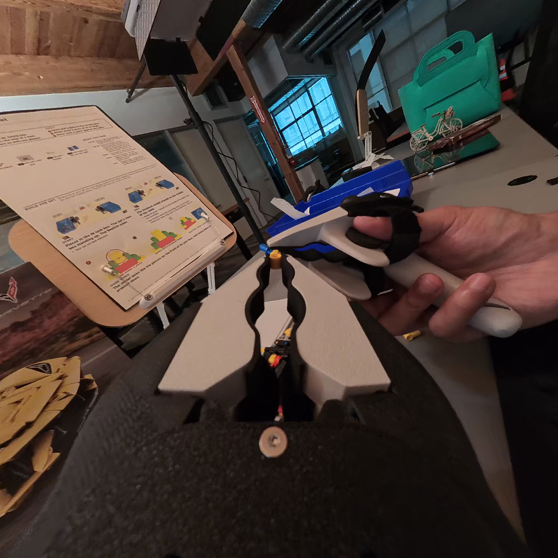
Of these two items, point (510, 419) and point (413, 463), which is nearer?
point (413, 463)

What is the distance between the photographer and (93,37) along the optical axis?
3.04 meters

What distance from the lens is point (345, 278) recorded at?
0.18 m

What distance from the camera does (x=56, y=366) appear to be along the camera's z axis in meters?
0.31

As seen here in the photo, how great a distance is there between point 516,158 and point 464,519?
708 mm

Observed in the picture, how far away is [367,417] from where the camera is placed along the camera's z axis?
5.8 cm

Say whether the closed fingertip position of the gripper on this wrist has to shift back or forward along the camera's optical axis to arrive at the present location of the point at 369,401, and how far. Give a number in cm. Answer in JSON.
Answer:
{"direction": "back", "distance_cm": 9.1}

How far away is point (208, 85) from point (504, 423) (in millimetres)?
6341

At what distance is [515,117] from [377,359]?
1.15m

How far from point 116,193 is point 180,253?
0.17 metres

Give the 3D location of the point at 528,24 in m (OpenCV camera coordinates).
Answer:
(4.099, -4.180, 3.842)

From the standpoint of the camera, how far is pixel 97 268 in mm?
394

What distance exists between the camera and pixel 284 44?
4579 mm

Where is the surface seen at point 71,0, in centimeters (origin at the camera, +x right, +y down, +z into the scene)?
(-194.4, -260.8, 219.2)

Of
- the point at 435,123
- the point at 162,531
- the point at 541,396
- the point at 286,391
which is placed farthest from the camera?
the point at 435,123

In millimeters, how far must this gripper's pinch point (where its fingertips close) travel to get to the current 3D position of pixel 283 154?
4709

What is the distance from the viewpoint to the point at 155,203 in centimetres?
49.7

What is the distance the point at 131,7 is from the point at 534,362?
36.37 inches

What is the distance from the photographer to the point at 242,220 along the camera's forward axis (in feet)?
16.01

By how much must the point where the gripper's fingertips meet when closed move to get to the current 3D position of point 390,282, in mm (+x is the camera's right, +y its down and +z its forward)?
(93, 17, 44)

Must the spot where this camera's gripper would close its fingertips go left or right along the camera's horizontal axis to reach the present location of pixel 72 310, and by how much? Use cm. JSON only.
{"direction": "left", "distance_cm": 29.2}

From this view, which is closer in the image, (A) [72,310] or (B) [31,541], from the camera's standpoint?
(B) [31,541]

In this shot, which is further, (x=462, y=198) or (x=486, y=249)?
(x=462, y=198)

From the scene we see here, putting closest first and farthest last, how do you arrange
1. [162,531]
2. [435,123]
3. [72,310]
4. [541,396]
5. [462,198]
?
[162,531], [541,396], [72,310], [462,198], [435,123]

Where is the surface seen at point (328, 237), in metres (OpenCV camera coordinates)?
(0.035, -0.029, 0.164)

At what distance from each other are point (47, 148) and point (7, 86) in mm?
4038

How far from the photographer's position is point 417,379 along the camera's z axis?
0.07 metres
